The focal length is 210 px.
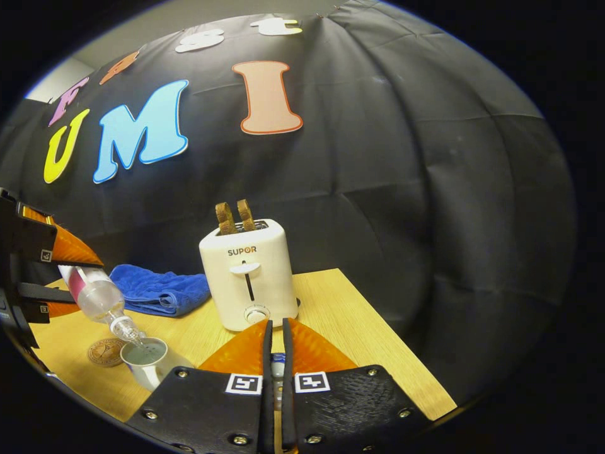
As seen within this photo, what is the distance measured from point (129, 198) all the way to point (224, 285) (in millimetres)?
406

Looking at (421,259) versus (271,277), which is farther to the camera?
(421,259)

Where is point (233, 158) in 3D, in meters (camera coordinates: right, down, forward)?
(-0.157, -0.184, 0.429)

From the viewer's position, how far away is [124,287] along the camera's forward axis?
322 mm

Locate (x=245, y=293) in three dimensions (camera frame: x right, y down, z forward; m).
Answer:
(-0.071, 0.097, 0.237)

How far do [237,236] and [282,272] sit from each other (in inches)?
3.10

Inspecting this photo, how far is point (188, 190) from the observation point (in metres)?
0.413

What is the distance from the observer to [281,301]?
0.255m

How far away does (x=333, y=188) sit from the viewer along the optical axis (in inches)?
18.98

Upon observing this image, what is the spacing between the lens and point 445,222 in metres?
0.322

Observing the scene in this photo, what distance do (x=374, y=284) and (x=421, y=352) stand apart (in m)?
0.261

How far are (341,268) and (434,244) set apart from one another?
0.242 metres

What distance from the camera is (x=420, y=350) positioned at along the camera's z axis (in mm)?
357

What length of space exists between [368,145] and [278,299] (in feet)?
1.364

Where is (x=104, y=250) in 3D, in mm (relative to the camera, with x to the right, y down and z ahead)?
(-568, 73, 371)

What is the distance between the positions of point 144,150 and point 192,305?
439 millimetres

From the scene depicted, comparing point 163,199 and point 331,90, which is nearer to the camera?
point 163,199

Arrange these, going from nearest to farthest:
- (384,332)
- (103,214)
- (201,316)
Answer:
1. (384,332)
2. (201,316)
3. (103,214)

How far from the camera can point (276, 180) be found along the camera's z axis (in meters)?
0.461

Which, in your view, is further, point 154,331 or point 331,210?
point 331,210

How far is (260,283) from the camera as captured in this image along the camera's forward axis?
241 mm

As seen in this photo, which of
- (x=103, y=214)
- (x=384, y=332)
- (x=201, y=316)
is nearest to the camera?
(x=384, y=332)

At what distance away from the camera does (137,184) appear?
14.66 inches
